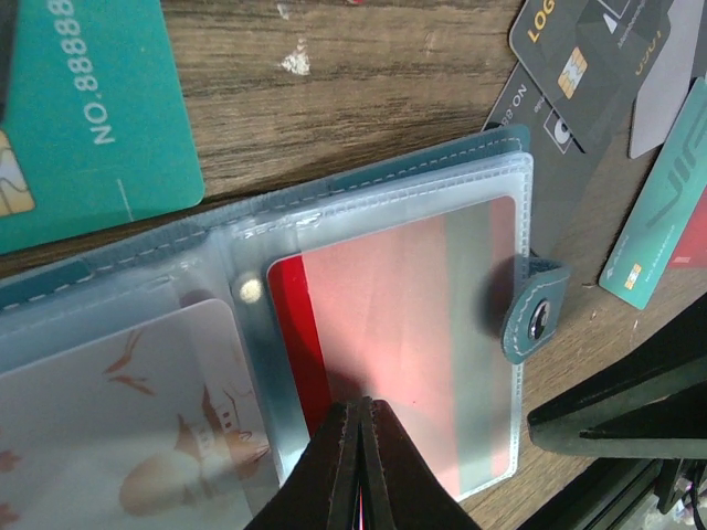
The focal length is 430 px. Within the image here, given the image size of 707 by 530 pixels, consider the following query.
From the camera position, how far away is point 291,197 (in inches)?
2.98

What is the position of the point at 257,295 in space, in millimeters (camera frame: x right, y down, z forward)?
(-17, 5, 75)

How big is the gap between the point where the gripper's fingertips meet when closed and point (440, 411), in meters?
0.023

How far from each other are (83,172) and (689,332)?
138 mm

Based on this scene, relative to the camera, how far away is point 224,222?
7.1 centimetres

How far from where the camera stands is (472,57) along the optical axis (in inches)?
3.80

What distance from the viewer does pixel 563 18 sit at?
0.109 meters

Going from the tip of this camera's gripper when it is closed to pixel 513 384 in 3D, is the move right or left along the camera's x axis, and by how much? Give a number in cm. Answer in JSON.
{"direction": "right", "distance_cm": 4.1}

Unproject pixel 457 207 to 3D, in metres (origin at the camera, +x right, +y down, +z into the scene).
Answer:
(0.020, -0.013, 0.088)

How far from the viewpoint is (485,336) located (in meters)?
0.103

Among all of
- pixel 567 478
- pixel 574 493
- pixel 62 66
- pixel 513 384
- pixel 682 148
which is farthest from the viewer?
pixel 574 493

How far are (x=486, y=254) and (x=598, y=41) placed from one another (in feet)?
0.250

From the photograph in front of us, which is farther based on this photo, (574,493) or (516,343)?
(574,493)

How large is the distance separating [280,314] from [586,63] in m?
0.110

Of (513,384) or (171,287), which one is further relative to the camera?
(513,384)

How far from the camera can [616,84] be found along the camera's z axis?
5.15 inches

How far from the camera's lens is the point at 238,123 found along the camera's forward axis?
0.237 feet

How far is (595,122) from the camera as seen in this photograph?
0.430 feet

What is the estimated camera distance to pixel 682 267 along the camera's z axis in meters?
0.216

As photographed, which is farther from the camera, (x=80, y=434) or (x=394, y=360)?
(x=394, y=360)

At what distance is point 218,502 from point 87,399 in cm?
3.2

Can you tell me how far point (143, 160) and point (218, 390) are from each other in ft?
0.125

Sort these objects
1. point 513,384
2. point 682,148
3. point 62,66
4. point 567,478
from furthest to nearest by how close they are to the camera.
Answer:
1. point 567,478
2. point 682,148
3. point 513,384
4. point 62,66

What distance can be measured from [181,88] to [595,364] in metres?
0.197

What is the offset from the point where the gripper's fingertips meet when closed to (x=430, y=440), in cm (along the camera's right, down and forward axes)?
(1.8, 0.9, 1.4)

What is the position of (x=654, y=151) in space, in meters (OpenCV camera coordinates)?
(0.112, -0.044, 0.161)

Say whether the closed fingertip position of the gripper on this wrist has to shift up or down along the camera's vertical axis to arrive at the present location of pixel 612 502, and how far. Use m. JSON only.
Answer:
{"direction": "down", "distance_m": 0.119}
